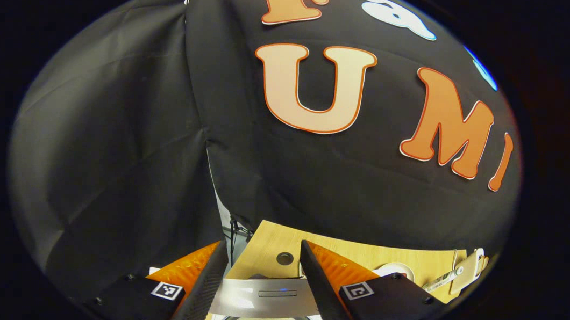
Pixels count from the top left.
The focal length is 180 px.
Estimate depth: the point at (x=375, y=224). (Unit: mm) approx. 548 mm
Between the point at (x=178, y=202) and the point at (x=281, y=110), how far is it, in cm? approx. 57.5 cm
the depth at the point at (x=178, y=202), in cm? approx. 59.6 cm
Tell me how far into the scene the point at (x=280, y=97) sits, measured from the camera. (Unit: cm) approx. 48.8 cm
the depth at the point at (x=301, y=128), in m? approx. 0.510 m
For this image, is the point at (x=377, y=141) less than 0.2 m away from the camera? nope
